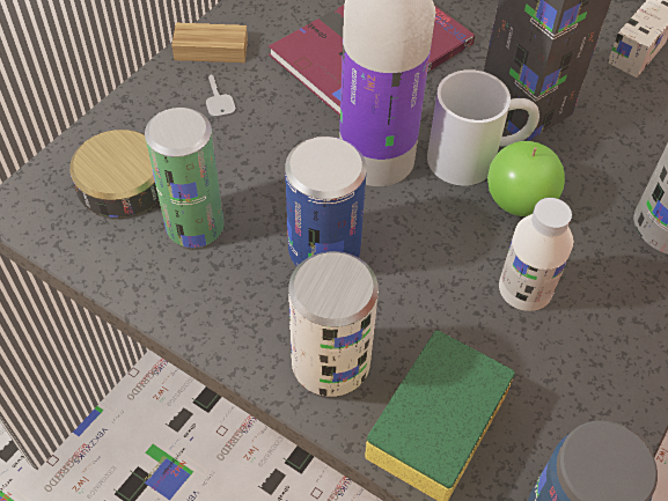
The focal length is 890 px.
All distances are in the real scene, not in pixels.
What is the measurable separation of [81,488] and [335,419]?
1027mm

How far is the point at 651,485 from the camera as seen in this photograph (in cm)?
58.2

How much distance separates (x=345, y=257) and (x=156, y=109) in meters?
0.35

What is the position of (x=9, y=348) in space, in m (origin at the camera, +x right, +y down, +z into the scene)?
(-0.487, 0.148, 1.364)

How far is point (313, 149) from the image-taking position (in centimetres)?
72.7

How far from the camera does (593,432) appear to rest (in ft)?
1.98

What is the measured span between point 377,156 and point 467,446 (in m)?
0.29

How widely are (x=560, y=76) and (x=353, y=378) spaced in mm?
363

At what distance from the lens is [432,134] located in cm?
84.9

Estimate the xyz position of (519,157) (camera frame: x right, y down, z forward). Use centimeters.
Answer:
(16.9, -8.5, 80.4)

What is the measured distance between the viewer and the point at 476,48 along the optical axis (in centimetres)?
98.1

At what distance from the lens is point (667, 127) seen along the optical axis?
3.012 feet

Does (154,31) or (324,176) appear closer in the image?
(324,176)

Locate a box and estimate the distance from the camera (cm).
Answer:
(549, 30), 78.4 cm

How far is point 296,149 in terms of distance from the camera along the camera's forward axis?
72.7 centimetres

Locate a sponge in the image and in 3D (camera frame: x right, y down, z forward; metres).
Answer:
(439, 415), at (0.081, 0.128, 0.683)

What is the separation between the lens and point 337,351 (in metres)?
0.67
